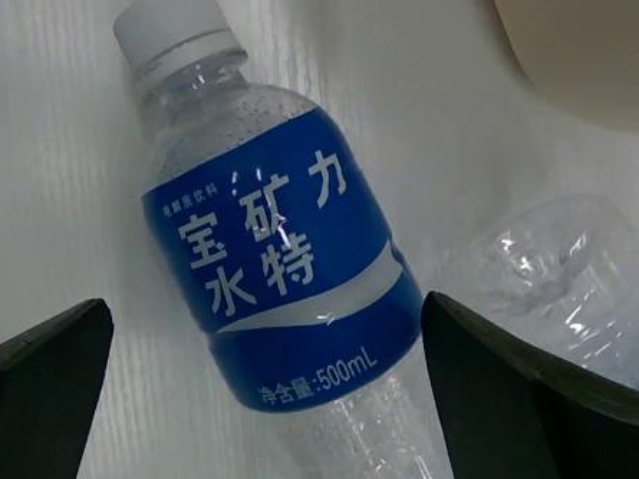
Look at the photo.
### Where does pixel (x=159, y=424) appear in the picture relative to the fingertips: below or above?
below

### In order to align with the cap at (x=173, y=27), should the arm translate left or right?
left

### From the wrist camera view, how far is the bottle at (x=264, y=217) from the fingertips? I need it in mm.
24 millimetres

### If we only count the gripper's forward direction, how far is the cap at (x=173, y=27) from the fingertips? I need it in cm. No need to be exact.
6 centimetres

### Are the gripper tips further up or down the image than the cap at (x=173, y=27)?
down

